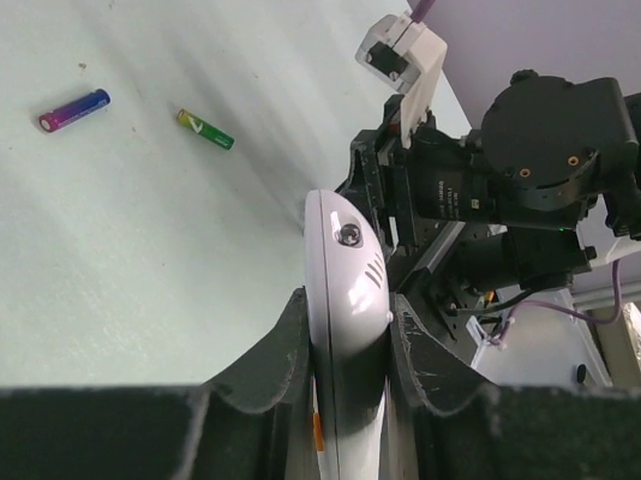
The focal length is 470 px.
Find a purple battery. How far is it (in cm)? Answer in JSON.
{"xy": [75, 108], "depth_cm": 27.2}
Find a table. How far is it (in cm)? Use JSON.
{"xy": [118, 257], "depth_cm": 27.4}
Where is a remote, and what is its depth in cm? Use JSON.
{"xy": [347, 246], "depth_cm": 10.8}
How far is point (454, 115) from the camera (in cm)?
70.1
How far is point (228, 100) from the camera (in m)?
0.373
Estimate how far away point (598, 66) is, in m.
0.673
